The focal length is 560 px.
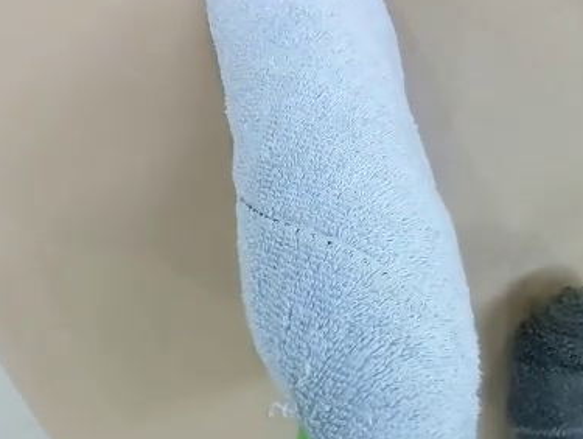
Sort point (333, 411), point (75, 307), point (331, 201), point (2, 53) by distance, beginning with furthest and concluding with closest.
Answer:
1. point (75, 307)
2. point (2, 53)
3. point (331, 201)
4. point (333, 411)

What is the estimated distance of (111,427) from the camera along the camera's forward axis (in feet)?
0.927

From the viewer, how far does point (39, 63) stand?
0.244 metres

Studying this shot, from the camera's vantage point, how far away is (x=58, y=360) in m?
0.274

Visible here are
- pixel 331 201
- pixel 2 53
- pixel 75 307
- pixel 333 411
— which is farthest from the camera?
pixel 75 307

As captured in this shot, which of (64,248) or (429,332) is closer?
(429,332)

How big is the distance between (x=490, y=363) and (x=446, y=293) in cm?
18.2

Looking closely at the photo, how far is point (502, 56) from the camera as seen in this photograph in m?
0.247

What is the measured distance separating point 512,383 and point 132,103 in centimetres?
22.1

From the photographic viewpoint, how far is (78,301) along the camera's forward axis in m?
0.268

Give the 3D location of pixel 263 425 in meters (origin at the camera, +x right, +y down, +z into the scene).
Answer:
(-0.015, 0.108, 0.283)

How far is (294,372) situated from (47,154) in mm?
190

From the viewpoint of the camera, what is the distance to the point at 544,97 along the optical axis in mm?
251

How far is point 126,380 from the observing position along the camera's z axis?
0.277 metres

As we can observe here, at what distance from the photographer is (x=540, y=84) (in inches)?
9.84

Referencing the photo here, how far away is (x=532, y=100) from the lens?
0.825 ft

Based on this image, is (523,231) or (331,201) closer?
(331,201)

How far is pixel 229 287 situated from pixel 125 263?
0.171ft

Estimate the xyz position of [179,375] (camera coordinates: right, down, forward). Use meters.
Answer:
(-0.058, 0.079, 0.277)

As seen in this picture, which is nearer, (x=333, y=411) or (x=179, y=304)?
(x=333, y=411)

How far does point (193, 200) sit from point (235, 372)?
9.0 cm

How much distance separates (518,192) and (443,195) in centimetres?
3.9

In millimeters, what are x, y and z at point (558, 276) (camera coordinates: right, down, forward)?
(139, 27, 270)
